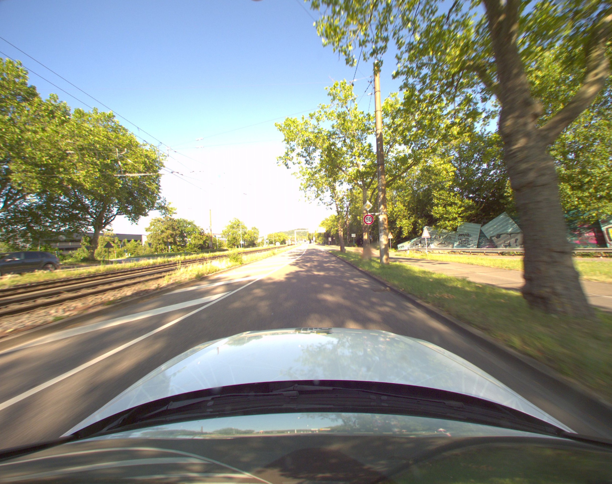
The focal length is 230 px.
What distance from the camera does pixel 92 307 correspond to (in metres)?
5.95

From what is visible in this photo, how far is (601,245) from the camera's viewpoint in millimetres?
18574

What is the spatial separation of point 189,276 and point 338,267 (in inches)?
313

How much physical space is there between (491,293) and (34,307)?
1190 cm

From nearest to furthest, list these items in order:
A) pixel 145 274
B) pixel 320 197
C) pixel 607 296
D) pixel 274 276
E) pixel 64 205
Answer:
pixel 607 296, pixel 274 276, pixel 145 274, pixel 320 197, pixel 64 205

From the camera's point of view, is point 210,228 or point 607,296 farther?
point 210,228

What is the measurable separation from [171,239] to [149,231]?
6057 millimetres

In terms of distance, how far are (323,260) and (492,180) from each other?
20.7 metres

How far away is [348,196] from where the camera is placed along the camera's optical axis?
26569mm

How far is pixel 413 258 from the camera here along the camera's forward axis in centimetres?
2062

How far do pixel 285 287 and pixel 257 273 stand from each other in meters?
4.49

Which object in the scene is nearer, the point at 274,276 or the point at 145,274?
the point at 274,276

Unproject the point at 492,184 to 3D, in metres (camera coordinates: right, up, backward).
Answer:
(19.82, 6.04, -24.86)

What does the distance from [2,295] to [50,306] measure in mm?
4991

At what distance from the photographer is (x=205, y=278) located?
9892mm

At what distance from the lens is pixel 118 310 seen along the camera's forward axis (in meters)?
5.40

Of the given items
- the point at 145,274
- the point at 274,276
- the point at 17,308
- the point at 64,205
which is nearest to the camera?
the point at 17,308

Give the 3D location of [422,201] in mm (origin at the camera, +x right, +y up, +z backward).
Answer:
(17860, 6057, -36328)

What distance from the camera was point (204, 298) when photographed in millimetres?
6386

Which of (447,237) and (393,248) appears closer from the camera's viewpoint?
(447,237)

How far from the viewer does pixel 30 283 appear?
9.97 m

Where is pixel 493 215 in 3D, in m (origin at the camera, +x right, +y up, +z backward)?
(23.35, 3.16, -29.18)

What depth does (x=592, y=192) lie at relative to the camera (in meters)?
19.8
